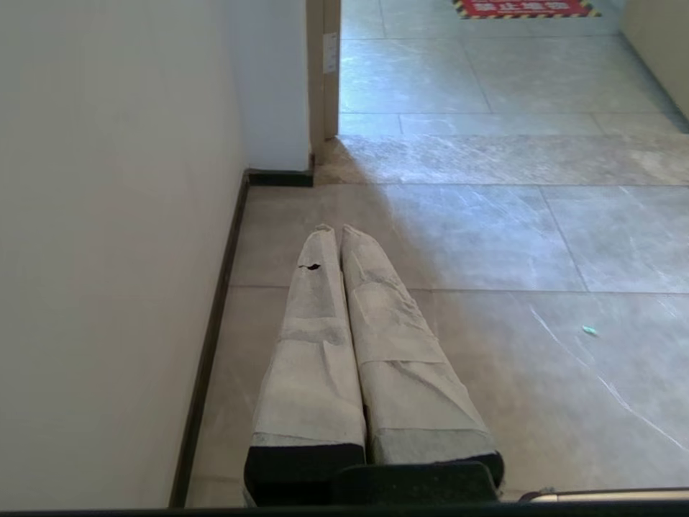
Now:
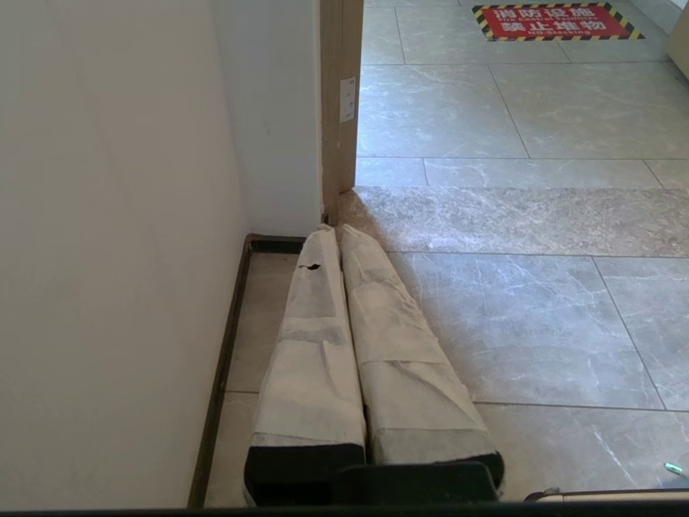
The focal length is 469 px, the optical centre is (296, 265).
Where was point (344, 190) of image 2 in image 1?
[329, 137]
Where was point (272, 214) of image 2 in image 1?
[267, 150]
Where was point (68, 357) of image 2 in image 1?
[131, 168]
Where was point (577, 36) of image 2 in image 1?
[541, 14]
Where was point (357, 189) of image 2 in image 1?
[340, 136]
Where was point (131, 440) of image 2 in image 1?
[165, 263]
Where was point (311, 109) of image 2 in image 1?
[298, 51]
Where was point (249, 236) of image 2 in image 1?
[246, 170]
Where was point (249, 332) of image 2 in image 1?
[249, 244]
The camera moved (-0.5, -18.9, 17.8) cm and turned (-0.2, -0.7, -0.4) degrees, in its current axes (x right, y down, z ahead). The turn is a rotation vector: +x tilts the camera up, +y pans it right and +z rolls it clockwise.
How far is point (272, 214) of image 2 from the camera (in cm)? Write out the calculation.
Match in image 1: (267, 150)
Lens distortion: small
Without the rotation = (267, 150) rotated by (0.2, 0.7, 0.4) degrees = (274, 148)
Shift in y = 148 − 214 = -66 px
Pixels from centre = 148 − 265 = -117 px
Depth = (focal length × move down − pixels from centre × move ahead) / shift = (469 × (-18.9) − (-117) × 17.8) / (-66) = (-8864.1 − (-2082.6)) / (-66) = -6781.5 / (-66) = 102.8 cm
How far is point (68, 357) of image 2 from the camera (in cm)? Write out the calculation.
Match in image 1: (131, 168)
Lens distortion: small
Without the rotation = (131, 168) rotated by (0.2, 0.7, 0.4) degrees = (138, 166)
Shift in y = 166 − 357 = -191 px
Pixels from centre = 166 − 265 = -99 px
Depth = (focal length × move down − pixels from centre × move ahead) / shift = (469 × (-18.9) − (-99) × 17.8) / (-191) = (-8864.1 − (-1762.2)) / (-191) = -7101.9 / (-191) = 37.2 cm
